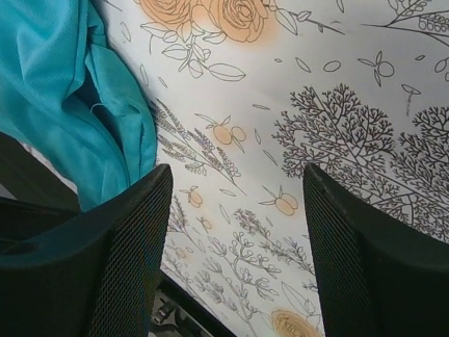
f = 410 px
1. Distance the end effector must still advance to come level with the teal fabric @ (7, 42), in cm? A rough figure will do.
11cm
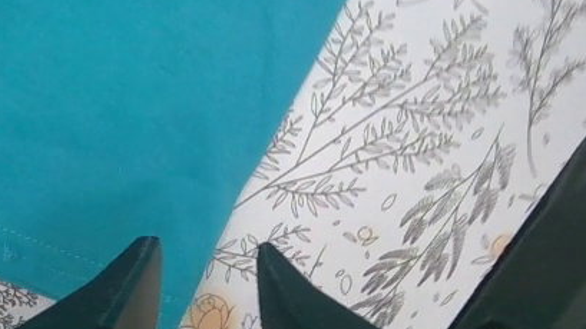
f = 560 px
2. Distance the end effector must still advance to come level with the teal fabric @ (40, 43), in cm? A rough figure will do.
8cm
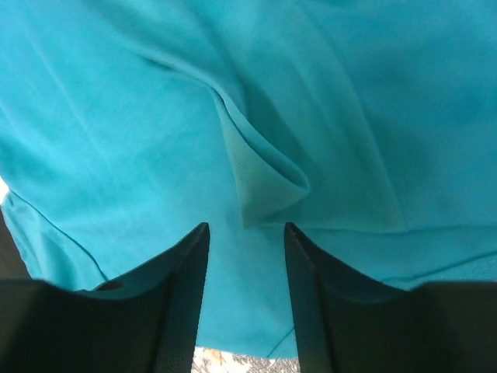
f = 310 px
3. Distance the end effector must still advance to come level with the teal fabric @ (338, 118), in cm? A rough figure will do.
3cm
